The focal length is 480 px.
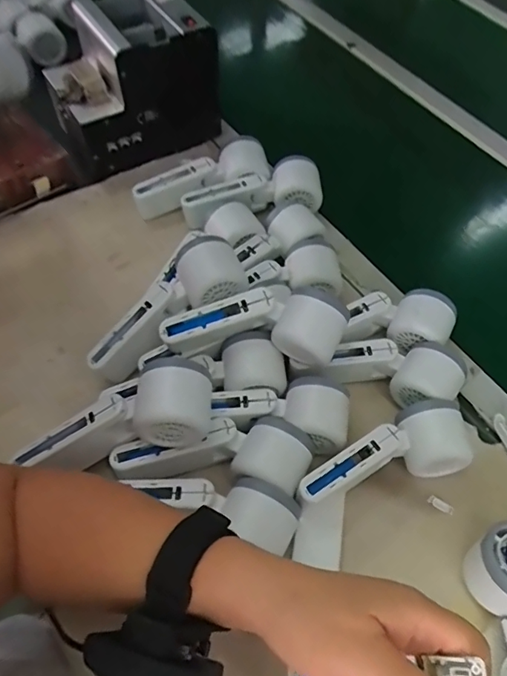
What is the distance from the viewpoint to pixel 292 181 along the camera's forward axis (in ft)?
1.833

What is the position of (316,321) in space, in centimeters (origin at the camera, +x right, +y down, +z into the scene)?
(5.5, -1.4, 42.3)

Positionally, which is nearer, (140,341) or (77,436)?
(77,436)

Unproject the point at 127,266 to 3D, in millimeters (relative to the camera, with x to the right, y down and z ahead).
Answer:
(-142, -80, 562)

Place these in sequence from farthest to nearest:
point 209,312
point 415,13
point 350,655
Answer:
point 415,13 > point 209,312 > point 350,655

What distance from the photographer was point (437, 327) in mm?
467

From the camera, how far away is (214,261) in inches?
17.68

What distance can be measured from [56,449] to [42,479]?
0.258 ft

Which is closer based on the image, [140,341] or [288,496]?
[288,496]

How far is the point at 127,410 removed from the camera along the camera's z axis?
1.270 ft

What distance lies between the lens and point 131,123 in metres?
0.566

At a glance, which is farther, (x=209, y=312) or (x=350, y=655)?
(x=209, y=312)

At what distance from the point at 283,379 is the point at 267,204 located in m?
0.239

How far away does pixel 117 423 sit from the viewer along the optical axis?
15.32 inches

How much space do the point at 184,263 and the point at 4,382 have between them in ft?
0.643

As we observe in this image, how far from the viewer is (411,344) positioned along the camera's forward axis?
471mm

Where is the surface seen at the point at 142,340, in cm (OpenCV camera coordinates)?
(-10.0, 0.3, 44.4)

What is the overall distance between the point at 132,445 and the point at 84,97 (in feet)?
1.317

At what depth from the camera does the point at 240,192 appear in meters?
0.564

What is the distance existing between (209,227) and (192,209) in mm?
33

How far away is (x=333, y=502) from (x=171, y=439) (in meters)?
0.142

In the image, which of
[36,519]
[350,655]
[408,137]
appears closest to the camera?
[350,655]

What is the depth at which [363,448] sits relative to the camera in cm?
40.4
